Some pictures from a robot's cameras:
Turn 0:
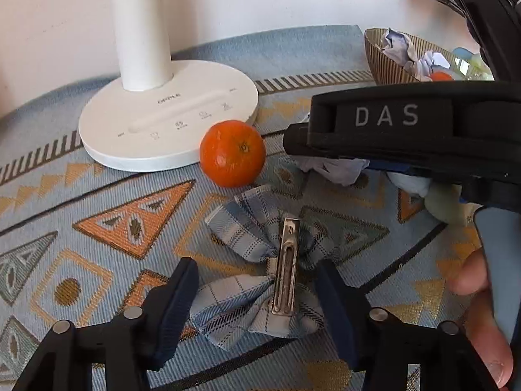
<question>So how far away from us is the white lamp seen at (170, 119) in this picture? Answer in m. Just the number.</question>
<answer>0.175</answer>
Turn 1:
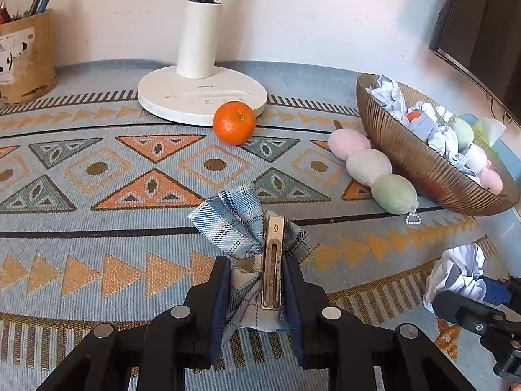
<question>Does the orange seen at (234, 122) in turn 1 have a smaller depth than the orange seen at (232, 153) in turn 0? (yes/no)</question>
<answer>no</answer>
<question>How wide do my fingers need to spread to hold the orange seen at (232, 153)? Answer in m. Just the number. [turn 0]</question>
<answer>0.038</answer>
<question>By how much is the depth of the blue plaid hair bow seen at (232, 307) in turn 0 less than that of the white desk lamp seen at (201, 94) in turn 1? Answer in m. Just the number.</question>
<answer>0.158</answer>
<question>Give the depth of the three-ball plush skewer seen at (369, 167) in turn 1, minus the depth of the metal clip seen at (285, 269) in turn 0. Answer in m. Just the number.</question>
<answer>0.101</answer>
